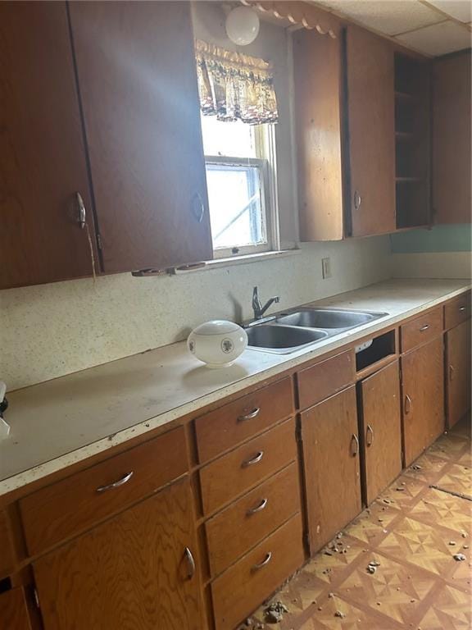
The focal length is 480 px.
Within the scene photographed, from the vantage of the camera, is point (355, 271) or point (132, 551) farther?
point (355, 271)

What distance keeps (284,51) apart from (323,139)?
489mm

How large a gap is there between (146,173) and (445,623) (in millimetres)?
1781

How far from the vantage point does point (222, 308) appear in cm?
227

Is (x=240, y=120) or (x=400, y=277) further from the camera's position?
(x=400, y=277)

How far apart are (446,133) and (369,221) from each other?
99 centimetres

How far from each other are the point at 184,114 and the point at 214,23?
79cm

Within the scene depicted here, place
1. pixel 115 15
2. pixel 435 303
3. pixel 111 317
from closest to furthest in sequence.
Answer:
1. pixel 115 15
2. pixel 111 317
3. pixel 435 303

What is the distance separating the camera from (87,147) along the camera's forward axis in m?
1.38

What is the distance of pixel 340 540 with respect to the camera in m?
2.08

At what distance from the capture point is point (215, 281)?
2.24m

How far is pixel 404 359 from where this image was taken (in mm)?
2404

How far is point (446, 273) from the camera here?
11.0 feet

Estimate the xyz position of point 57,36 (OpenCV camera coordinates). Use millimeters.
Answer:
(-475, -741, 1292)

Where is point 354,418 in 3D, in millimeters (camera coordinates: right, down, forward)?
(508, 445, 2080)

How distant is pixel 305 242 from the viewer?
106 inches

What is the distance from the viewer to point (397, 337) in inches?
91.6

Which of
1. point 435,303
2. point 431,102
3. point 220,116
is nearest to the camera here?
point 220,116

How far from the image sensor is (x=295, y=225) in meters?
2.64

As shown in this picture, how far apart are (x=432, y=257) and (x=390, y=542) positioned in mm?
2040

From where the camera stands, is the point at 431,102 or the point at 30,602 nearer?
the point at 30,602

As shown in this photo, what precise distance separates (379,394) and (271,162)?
1.28m

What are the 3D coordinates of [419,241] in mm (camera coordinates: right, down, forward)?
(1295, -518, 3428)
